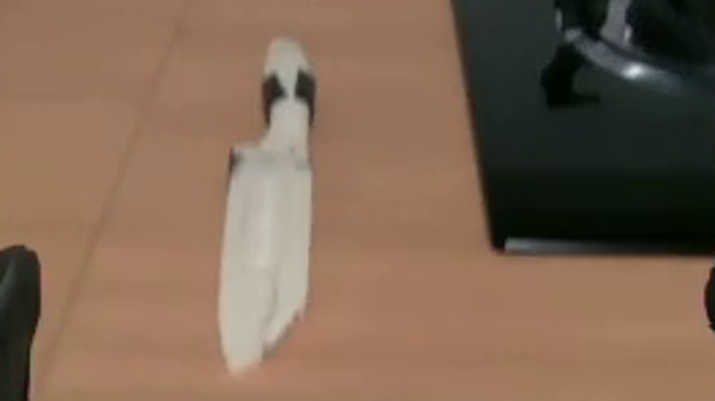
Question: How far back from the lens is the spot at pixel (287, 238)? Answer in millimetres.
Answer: 423 millimetres

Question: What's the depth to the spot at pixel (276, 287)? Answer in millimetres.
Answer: 396 millimetres

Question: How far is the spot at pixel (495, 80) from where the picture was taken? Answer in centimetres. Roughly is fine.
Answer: 58 centimetres

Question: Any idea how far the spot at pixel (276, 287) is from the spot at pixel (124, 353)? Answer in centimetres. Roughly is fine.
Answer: 7 centimetres

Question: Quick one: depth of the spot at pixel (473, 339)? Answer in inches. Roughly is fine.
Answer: 15 inches

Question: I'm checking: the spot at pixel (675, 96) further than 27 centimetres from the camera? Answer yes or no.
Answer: Yes

